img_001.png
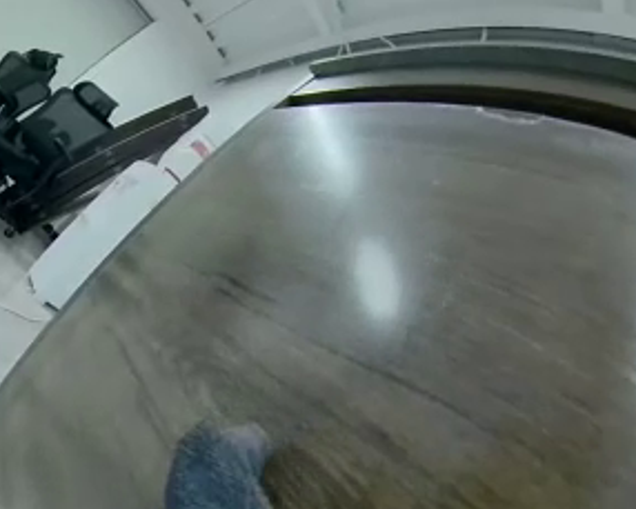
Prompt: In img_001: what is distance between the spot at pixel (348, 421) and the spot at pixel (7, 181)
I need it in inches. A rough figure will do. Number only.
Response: 92

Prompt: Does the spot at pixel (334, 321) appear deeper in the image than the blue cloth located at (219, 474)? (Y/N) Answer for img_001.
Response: Y.

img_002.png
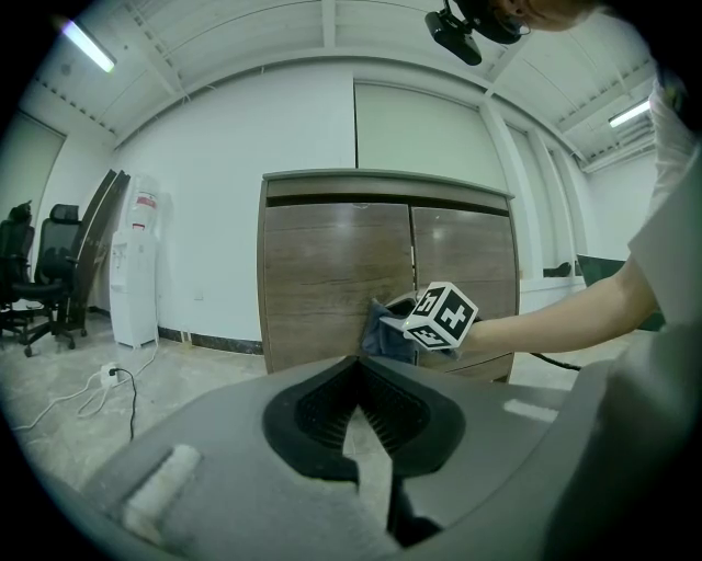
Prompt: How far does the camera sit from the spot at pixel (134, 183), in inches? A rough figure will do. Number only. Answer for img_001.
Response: 55

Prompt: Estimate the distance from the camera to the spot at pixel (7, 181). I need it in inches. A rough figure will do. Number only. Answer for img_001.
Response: 59

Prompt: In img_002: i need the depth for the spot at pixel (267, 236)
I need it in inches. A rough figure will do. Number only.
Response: 14

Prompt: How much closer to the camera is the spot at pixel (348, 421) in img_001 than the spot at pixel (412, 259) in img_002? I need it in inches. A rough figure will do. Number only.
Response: 11

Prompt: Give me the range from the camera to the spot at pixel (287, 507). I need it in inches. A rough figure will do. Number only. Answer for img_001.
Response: 3

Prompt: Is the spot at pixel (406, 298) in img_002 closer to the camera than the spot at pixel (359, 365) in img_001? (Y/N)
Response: N.

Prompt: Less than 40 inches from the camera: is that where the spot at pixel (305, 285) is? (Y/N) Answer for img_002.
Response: Y.

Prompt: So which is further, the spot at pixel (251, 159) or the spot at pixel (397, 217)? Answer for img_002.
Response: spot at pixel (251, 159)

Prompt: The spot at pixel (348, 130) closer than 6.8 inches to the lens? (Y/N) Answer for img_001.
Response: N.

